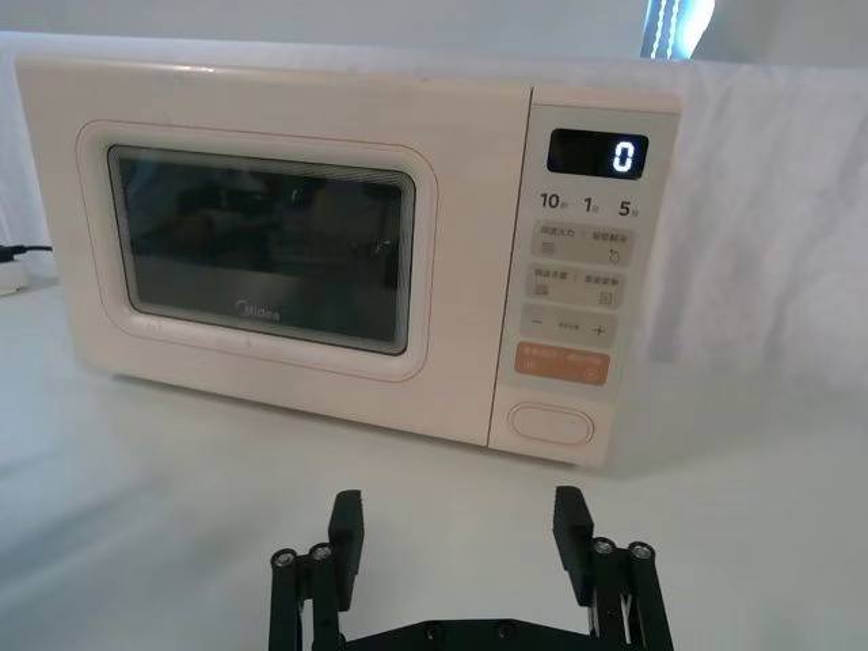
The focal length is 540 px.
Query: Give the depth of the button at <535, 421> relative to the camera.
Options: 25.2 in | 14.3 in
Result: 14.3 in
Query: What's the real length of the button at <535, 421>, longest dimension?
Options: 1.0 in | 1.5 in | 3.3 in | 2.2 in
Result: 2.2 in
